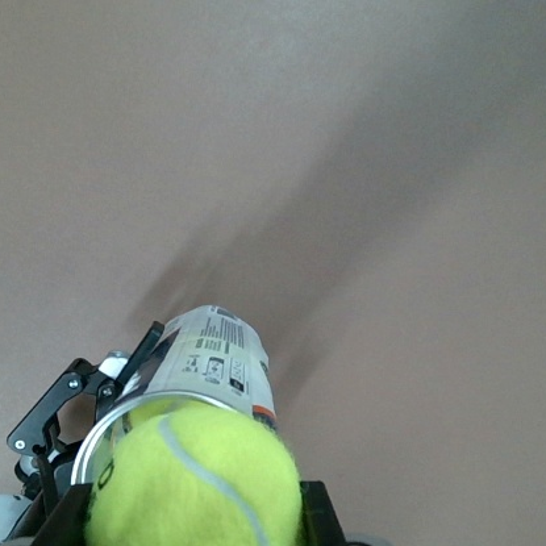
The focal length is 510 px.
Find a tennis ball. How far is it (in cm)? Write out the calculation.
Position in the image: (194, 526)
Edges: (90, 517), (300, 517)
Apparent size = 300 − 90 = 210 px
Real size ≈ 5.6 cm
Depth = focal length × real size / apparent size = 510 × 5.6 / 210 = 13.6 cm
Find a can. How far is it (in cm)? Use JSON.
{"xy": [208, 358], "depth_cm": 21.4}
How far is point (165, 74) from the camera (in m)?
0.365
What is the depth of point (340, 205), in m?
0.385
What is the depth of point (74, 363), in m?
0.296
